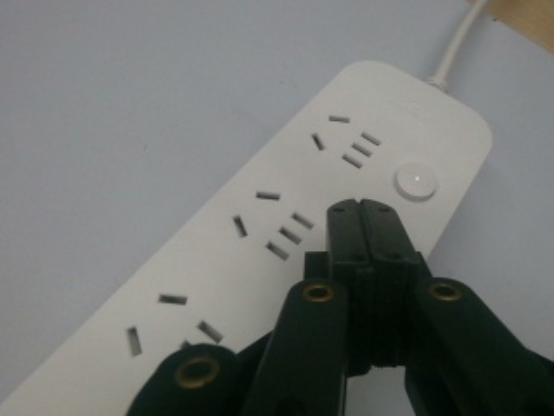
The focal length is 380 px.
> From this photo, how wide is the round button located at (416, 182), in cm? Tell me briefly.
The span of the round button located at (416, 182) from edge to edge is 1.4 cm.
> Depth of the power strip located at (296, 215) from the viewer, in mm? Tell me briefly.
The distance between the lens and the power strip located at (296, 215) is 119 mm.
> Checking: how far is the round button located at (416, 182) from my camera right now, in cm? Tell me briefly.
The round button located at (416, 182) sits 12.8 cm from the camera.
